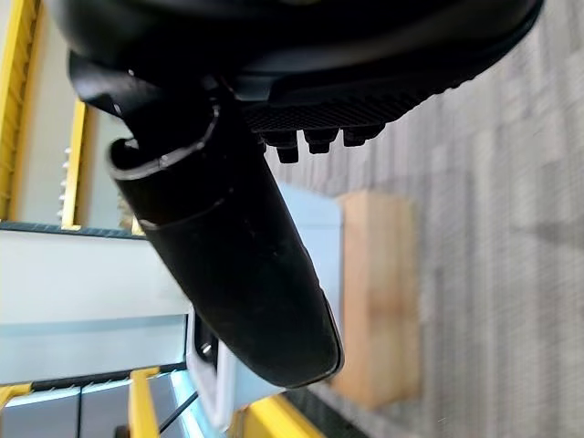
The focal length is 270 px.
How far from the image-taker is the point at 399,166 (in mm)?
861

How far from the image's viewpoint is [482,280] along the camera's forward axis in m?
0.628

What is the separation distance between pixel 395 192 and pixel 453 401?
0.568 meters

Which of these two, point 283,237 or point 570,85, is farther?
point 570,85

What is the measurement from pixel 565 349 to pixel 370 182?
64.1cm

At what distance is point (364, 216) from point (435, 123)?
35.7 centimetres

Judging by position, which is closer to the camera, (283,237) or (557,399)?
(283,237)

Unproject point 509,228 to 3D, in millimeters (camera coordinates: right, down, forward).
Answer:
(477, 2, 596)

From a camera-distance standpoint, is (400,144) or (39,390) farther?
(39,390)

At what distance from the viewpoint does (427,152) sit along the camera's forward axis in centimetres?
78.1

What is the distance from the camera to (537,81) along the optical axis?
570mm

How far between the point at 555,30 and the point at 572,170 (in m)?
0.296

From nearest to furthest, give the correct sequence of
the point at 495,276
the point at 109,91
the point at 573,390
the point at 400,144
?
the point at 109,91, the point at 573,390, the point at 495,276, the point at 400,144

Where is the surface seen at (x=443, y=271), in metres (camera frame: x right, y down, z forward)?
(0.395, 0.113, 0.706)

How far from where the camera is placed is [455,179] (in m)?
0.707

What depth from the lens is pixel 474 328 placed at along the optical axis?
62.9 cm

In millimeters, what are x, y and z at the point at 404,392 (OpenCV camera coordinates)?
(265, 383, 635)

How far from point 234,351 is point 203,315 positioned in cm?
1.7

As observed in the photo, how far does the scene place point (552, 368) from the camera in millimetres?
505

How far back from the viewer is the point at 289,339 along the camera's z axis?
0.074 m

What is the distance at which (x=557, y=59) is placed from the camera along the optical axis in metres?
0.541

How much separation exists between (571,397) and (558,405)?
28 mm

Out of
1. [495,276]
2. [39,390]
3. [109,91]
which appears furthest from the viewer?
[39,390]
